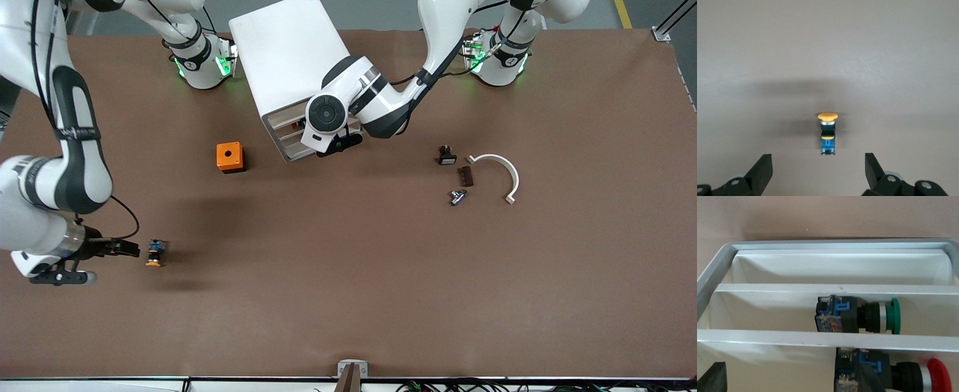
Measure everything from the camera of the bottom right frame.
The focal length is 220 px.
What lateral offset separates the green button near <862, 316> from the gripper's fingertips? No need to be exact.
right 6 cm

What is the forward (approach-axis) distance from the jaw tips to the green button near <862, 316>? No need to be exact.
approx. 5 cm

